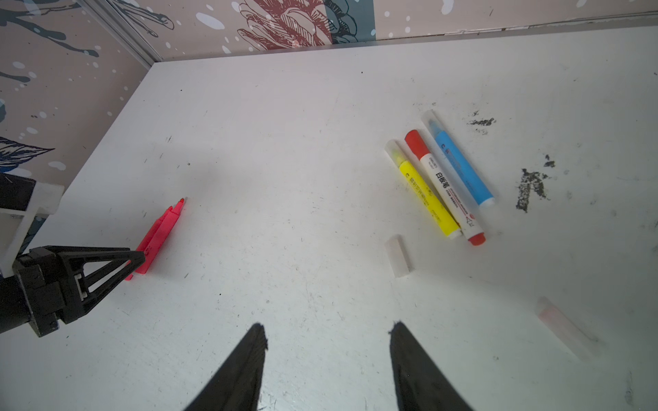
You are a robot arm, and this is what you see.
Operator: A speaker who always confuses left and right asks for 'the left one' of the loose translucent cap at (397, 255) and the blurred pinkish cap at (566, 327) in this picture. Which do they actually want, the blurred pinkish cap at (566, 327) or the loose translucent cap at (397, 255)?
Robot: The blurred pinkish cap.
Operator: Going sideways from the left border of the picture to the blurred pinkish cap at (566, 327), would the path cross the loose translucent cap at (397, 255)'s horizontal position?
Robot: Yes.
